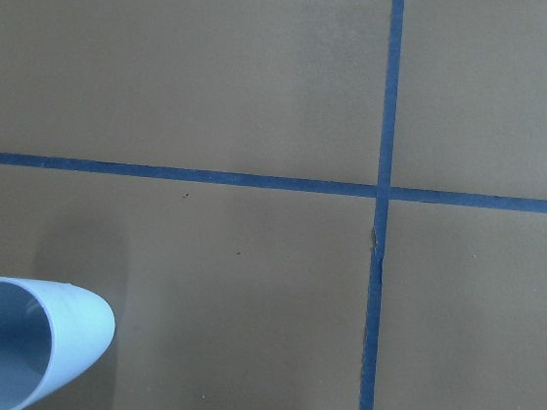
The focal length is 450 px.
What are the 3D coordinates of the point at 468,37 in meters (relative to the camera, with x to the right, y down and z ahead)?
(0.162, -0.140, 0.372)

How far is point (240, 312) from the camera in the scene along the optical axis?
355 mm

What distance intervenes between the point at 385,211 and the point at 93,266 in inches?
9.40

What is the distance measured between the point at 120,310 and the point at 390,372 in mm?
214

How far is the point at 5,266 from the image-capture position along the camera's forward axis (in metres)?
0.378

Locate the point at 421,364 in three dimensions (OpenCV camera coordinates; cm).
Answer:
(11.0, 11.9, 33.7)

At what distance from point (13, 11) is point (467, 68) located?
0.407 m

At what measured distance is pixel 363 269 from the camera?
13.82 inches

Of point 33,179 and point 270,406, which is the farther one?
point 33,179

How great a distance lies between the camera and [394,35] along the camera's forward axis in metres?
0.378

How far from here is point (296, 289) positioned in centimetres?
35.3

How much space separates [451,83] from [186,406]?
1.085 ft

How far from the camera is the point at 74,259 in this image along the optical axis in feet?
1.224

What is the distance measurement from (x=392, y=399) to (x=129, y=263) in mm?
228

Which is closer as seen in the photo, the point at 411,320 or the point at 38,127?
the point at 411,320

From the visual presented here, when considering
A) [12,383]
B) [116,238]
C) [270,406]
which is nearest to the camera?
[12,383]

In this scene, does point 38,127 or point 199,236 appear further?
point 38,127

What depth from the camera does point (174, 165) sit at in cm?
37.8

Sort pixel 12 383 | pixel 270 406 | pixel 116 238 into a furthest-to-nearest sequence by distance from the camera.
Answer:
pixel 116 238, pixel 270 406, pixel 12 383

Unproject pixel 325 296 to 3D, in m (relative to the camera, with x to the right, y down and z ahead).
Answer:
(0.040, 0.071, 0.350)

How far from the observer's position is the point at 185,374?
35.1cm

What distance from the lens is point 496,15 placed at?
37.3cm

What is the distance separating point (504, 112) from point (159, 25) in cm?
30.2
